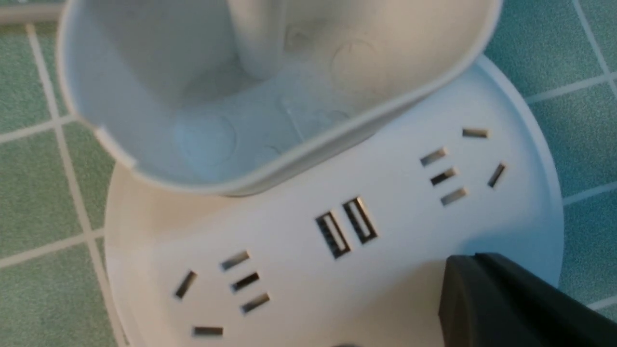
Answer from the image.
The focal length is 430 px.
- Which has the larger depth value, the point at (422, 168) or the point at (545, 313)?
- the point at (422, 168)
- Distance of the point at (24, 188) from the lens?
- approx. 142 mm
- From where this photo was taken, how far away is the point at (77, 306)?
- approx. 142 mm
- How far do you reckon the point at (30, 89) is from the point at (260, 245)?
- approx. 95 mm
